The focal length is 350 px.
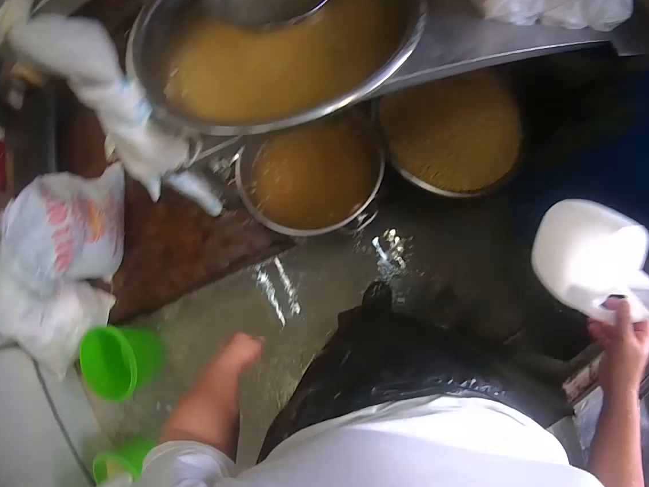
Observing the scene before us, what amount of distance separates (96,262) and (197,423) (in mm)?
1053

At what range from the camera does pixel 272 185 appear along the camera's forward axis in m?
1.113

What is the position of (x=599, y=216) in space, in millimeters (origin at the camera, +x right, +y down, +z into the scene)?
(414, -43, 415)

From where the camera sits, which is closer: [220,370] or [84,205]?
[220,370]

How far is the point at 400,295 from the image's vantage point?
1398 mm

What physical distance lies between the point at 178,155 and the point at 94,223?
0.844 meters

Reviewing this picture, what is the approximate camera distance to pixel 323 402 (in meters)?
0.354

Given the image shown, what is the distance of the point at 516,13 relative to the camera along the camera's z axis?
600mm

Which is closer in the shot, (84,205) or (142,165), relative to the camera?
(142,165)

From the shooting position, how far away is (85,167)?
1.128 m

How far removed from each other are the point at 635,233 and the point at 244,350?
702mm

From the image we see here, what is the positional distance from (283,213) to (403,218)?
0.541 m

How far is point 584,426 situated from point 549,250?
409mm

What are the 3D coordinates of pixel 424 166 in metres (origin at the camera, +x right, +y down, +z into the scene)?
(0.320, -0.254, 1.097)

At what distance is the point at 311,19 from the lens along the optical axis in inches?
21.70

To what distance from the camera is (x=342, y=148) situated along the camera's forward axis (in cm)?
114.3

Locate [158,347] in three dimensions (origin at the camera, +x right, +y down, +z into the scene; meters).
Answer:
(-0.787, 0.464, 1.450)

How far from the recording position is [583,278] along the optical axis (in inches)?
17.02

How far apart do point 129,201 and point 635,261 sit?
160.3 cm

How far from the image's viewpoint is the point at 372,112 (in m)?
1.125
